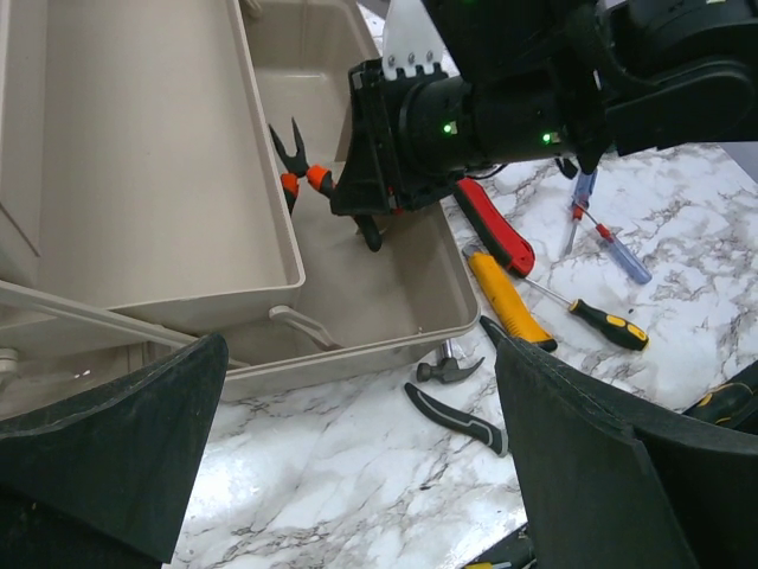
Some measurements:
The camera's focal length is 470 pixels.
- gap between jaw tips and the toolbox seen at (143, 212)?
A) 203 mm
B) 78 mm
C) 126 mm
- A) 203 mm
